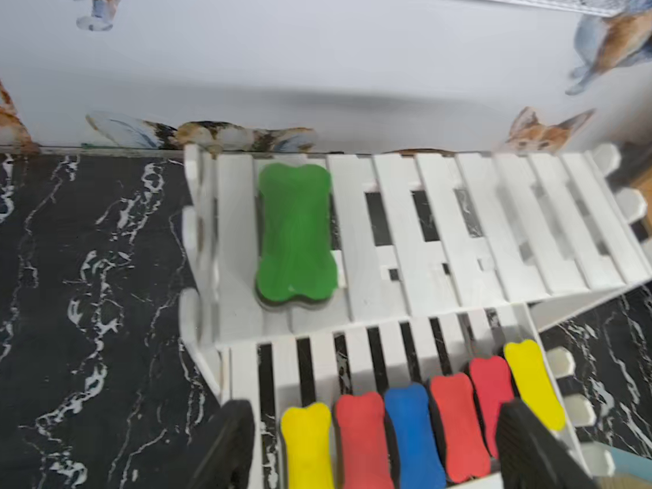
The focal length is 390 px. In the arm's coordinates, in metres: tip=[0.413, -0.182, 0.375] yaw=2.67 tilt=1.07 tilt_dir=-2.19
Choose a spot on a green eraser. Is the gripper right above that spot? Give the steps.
Green eraser: pixel (295, 273)
Going straight down, the gripper lands at: (296, 456)
Gap right in the picture ≈ -0.021 m
Gap up in the picture ≈ 0.061 m
Picture right, in the arm's axes = (cos(yaw), sin(yaw)) = (cos(2.67), sin(2.67)) = (-0.891, 0.454)
Picture up, in the arm's axes = (-sin(yaw), cos(yaw)) = (-0.454, -0.891)
Move = gap right × picture right + gap up × picture up = -0.021 × (-0.891, 0.454) + 0.061 × (-0.454, -0.891) = (-0.009, -0.064) m
Goal = tip + move = (0.413, -0.182) + (-0.009, -0.064) = (0.404, -0.246) m
Length of the move = √((-0.009)² + (-0.064)²) = 0.065 m
Lined up (within 0.02 m)? 0.065 ≥ 0.02, so no
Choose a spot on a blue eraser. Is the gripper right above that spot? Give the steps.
Blue eraser: pixel (422, 477)
Going straight down, the gripper lands at: (296, 456)
Gap right in the picture ≈ 0.090 m
Gap up in the picture ≈ -0.012 m
Picture right, in the arm's axes = (cos(yaw), sin(yaw)) = (cos(2.67), sin(2.67)) = (-0.891, 0.454)
Picture up, in the arm's axes = (-sin(yaw), cos(yaw)) = (-0.454, -0.891)
Move = gap right × picture right + gap up × picture up = 0.090 × (-0.891, 0.454) + (-0.012) × (-0.454, -0.891) = (-0.075, 0.052) m
Goal = tip + move = (0.413, -0.182) + (-0.075, 0.052) = (0.338, -0.130) m
Length of the move = √((-0.075)² + 0.052²) = 0.091 m
Lined up (within 0.02 m)? 0.091 ≥ 0.02, so no
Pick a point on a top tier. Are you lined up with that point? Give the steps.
Top tier: pixel (460, 232)
Going straight down, the gripper lands at: (296, 456)
Gap right in the picture ≈ 0.075 m
Gap up in the picture ≈ 0.106 m
Picture right, in the arm's axes = (cos(yaw), sin(yaw)) = (cos(2.67), sin(2.67)) = (-0.891, 0.454)
Picture up, in the arm's axes = (-sin(yaw), cos(yaw)) = (-0.454, -0.891)
Move = gap right × picture right + gap up × picture up = 0.075 × (-0.891, 0.454) + 0.106 × (-0.454, -0.891) = (-0.115, -0.060) m
Goal = tip + move = (0.413, -0.182) + (-0.115, -0.060) = (0.298, -0.242) m
Length of the move = √((-0.115)² + (-0.060)²) = 0.130 m
Lined up (within 0.02 m)? 0.130 ≥ 0.02, so no
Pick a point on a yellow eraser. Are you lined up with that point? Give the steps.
Yellow eraser: pixel (306, 422)
Going straight down, the gripper lands at: (296, 456)
Gap right in the picture ≈ 0.006 m
Gap up in the picture ≈ 0.020 m
Picture right, in the arm's axes = (cos(yaw), sin(yaw)) = (cos(2.67), sin(2.67)) = (-0.891, 0.454)
Picture up, in the arm's axes = (-sin(yaw), cos(yaw)) = (-0.454, -0.891)
Move = gap right × picture right + gap up × picture up = 0.006 × (-0.891, 0.454) + 0.020 × (-0.454, -0.891) = (-0.014, -0.015) m
Goal = tip + move = (0.413, -0.182) + (-0.014, -0.015) = (0.399, -0.197) m
Length of the move = √((-0.014)² + (-0.015)²) = 0.021 m
Lined up (within 0.02 m)? 0.021 ≥ 0.02, so no
